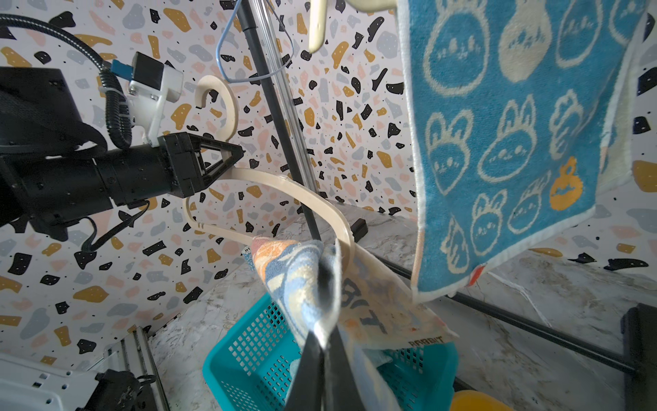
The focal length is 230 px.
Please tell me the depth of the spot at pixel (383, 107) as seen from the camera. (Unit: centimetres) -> I'd say 64.9 centimetres.
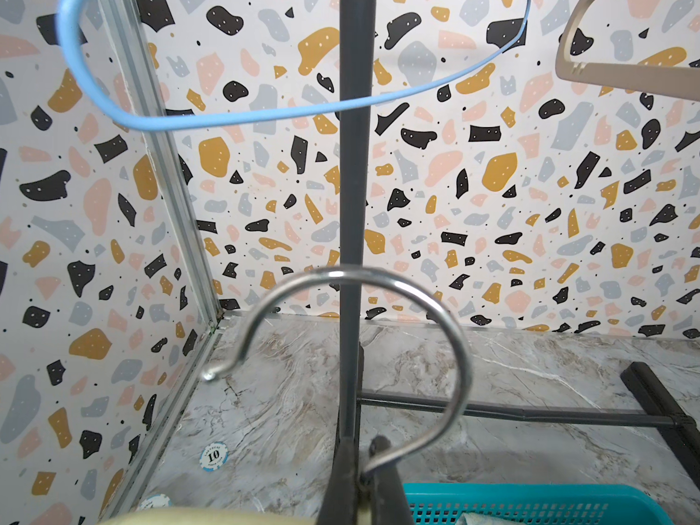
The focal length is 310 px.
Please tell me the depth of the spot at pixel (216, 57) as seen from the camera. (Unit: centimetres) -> I'd say 45.5 centimetres.
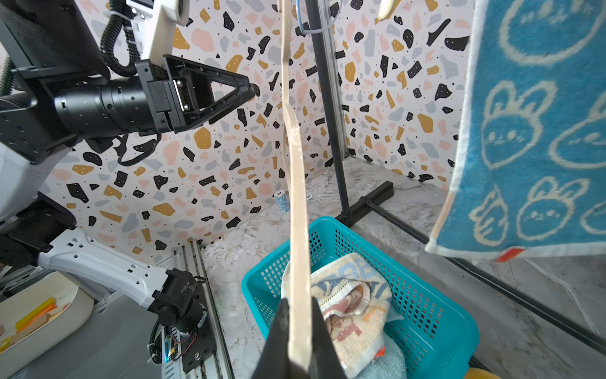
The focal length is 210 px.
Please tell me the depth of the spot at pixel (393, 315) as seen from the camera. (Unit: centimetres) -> I'd say 40.5 centimetres.
